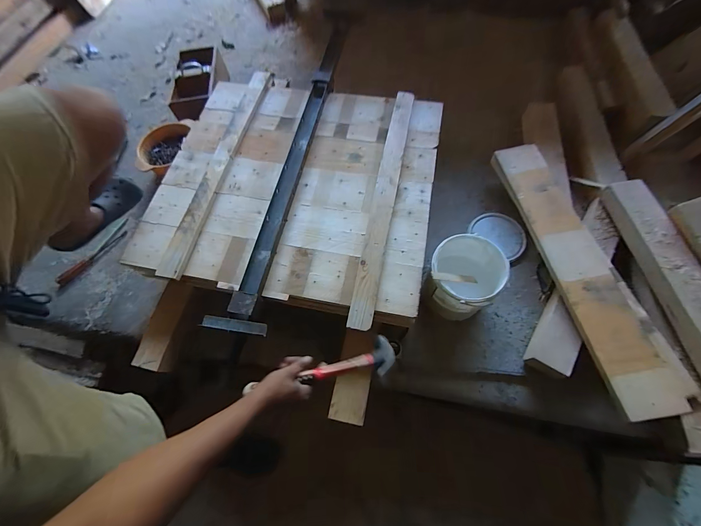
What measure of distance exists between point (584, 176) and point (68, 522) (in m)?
1.442

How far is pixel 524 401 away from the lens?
2.630 feet

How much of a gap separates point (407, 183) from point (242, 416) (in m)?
0.712

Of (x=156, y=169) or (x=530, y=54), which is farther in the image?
(x=530, y=54)

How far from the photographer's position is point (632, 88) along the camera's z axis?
3.843ft

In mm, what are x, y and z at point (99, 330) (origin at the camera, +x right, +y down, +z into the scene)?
(-795, 215, 966)

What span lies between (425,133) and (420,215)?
0.322 meters

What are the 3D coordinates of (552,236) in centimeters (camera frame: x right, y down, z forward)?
(59.8, -7.8, 90.6)

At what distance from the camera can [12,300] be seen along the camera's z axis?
1.360 feet

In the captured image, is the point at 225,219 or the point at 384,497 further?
the point at 384,497

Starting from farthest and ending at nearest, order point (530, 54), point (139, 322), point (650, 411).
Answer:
point (530, 54) > point (139, 322) > point (650, 411)

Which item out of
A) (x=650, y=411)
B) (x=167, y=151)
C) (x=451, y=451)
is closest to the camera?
(x=650, y=411)

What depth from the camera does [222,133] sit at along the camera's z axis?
1.014 m

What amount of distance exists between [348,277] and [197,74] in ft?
3.798

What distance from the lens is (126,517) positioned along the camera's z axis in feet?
1.085

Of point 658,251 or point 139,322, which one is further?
point 139,322

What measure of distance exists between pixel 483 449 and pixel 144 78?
7.313 ft

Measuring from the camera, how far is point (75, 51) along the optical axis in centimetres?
167.2

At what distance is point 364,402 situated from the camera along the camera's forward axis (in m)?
0.759

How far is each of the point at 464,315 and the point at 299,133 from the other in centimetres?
77.9

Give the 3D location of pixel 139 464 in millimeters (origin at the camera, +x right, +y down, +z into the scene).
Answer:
(-262, 250, 379)

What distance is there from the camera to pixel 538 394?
31.15 inches

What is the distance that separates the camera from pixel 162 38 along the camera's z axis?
5.545 ft
